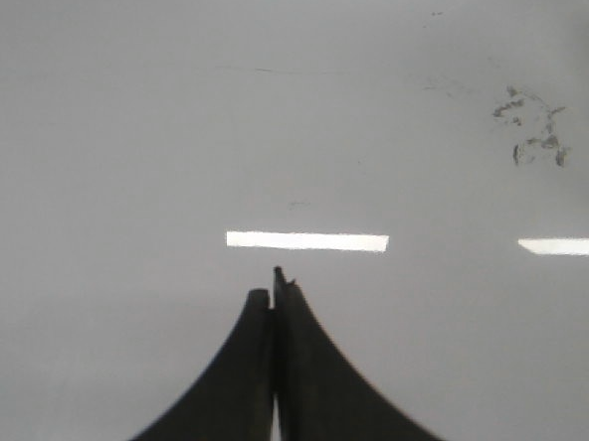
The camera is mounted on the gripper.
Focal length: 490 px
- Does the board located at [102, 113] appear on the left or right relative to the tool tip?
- Left.
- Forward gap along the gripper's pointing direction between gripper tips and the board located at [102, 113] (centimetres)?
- 25.4 cm.
